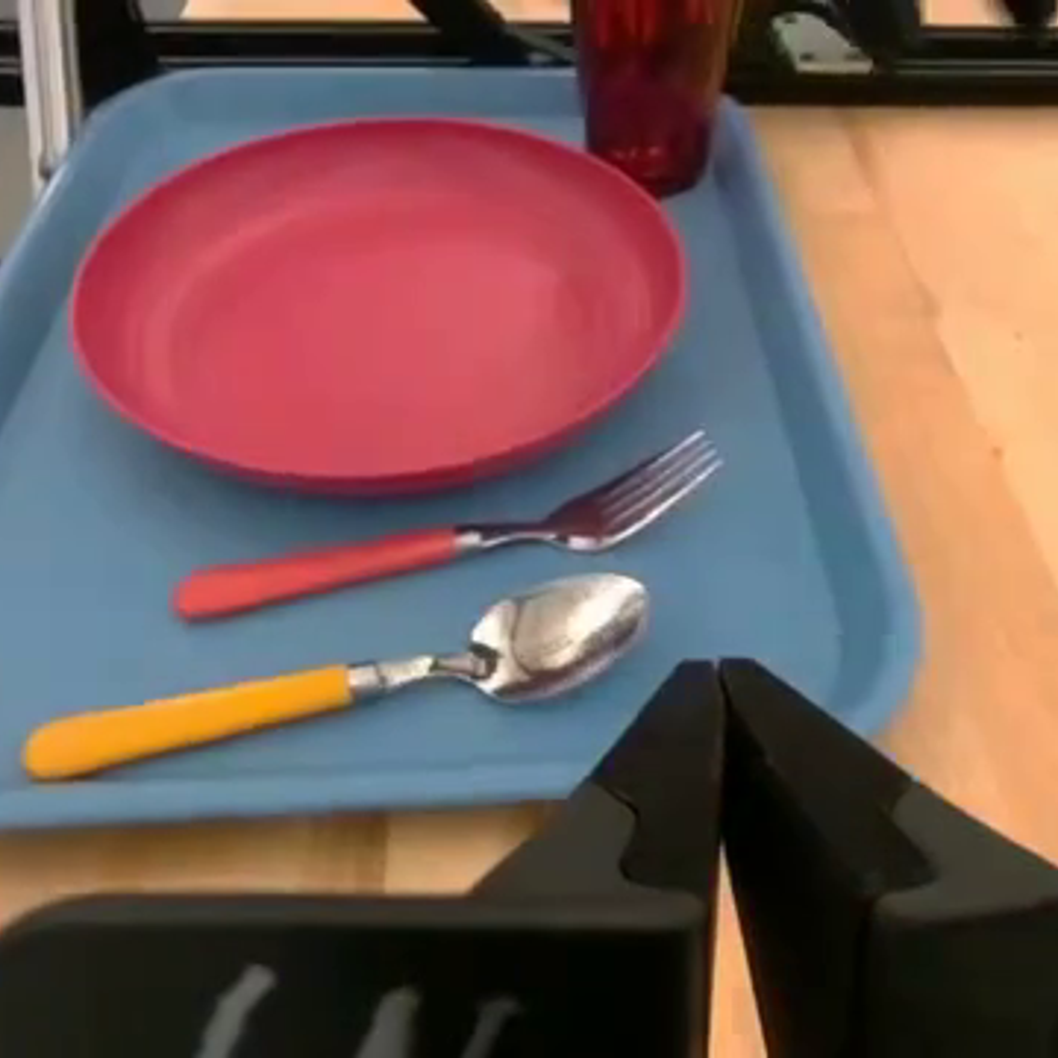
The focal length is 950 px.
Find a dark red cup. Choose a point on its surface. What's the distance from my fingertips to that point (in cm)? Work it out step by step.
Where the fingertips would meet: at (712, 695), depth ≈ 10.9 cm
Dark red cup: at (650, 92), depth ≈ 45.5 cm
Ahead = object depth − fingertip depth = 45.5 − 10.9 = 34.6 cm
Right of the fingertips ≈ 0.4 cm
Down from the fingertips ≈ -23.0 cm
Straight-line distance = √(ahead² + right² + down²) = √(34.6² + 0.4² + (-23.0)²) = 41.5 cm
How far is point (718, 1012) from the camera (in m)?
0.244
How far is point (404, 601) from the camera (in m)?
0.323
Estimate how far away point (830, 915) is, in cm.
6.5
